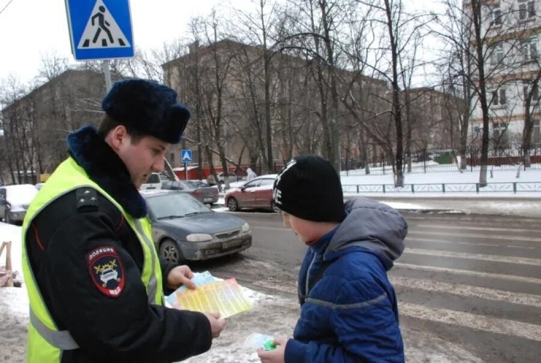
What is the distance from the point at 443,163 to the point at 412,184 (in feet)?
82.4

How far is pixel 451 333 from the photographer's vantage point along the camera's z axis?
4504mm

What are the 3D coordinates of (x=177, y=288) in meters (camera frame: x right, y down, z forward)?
(-0.46, 0.53, 2.02)

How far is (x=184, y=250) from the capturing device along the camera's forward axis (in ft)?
25.8

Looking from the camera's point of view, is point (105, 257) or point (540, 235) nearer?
point (105, 257)

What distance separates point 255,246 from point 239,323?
16.9 feet

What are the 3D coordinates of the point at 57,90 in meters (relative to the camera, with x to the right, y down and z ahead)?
(-24.45, -10.45, 46.28)

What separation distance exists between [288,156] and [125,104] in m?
36.9

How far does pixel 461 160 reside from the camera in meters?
32.8

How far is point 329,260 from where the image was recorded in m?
1.62

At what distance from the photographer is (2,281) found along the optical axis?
6.22 m

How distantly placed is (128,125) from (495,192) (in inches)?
783

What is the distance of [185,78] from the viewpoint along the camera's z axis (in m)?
32.0

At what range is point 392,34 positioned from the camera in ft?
68.5

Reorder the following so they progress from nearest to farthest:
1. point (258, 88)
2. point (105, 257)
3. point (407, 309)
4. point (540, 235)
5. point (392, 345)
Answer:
point (105, 257)
point (392, 345)
point (407, 309)
point (540, 235)
point (258, 88)

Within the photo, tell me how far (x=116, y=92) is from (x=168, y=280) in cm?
97

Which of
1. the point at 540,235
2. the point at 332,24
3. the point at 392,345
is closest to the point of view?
the point at 392,345

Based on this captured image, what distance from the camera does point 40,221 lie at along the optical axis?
4.09 ft

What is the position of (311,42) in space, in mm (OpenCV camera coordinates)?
(2134, -7212, 20906)

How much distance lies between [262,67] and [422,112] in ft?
76.9

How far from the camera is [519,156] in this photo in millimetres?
29203

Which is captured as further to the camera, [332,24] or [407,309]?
[332,24]

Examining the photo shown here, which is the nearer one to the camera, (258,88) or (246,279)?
(246,279)
